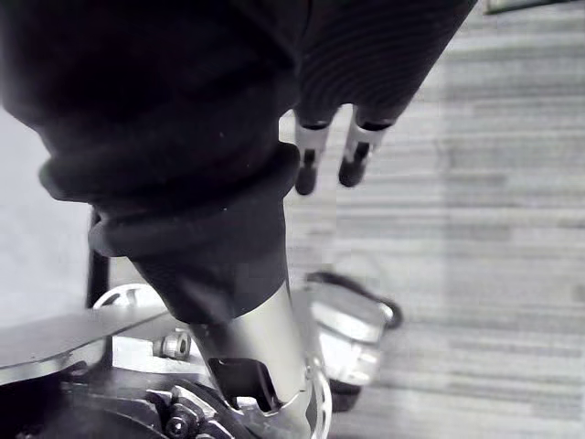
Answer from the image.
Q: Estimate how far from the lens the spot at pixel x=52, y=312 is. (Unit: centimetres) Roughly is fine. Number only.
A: 57
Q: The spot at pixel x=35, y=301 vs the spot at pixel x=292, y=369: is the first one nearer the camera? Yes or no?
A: no
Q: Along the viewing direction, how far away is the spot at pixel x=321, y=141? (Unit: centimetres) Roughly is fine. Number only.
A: 12
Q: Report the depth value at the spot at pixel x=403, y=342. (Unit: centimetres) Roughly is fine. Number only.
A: 56
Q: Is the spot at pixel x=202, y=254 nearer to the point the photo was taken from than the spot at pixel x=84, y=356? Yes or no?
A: yes
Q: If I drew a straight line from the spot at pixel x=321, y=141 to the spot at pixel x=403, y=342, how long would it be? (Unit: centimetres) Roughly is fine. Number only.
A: 56
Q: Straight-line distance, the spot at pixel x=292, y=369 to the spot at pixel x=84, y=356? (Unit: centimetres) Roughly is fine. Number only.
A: 14
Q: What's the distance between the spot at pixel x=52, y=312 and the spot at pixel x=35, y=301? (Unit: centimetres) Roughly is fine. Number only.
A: 5
